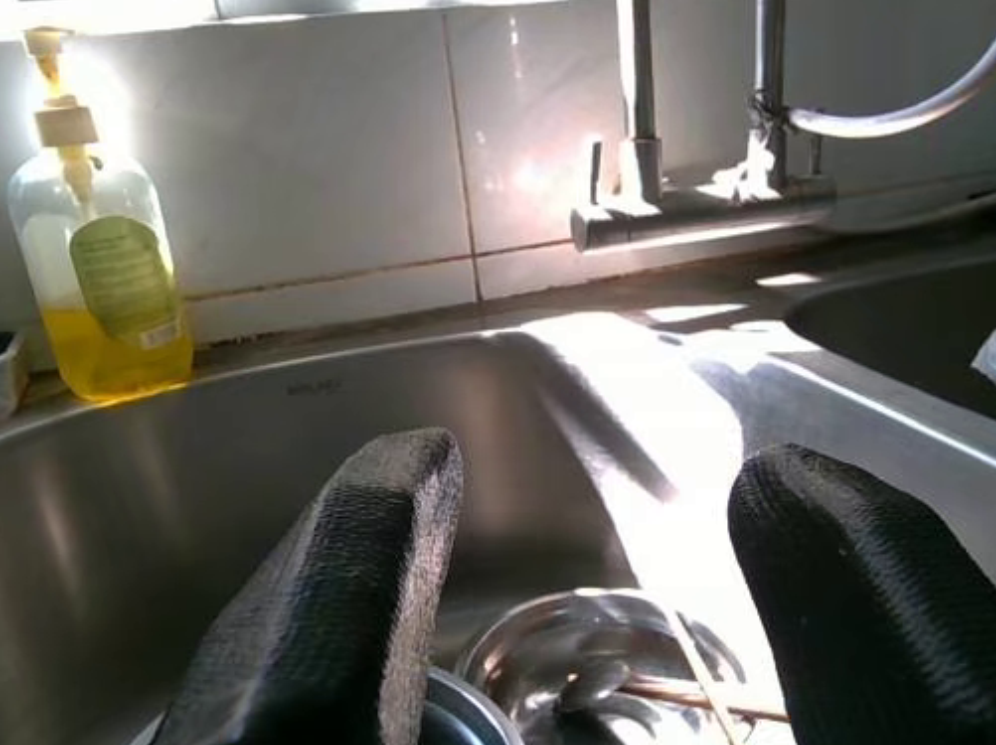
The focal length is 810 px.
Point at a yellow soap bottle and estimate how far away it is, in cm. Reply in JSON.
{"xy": [84, 205], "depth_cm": 40.9}
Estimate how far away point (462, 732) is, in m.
0.359
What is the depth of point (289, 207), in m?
0.497
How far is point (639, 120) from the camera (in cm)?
43.9
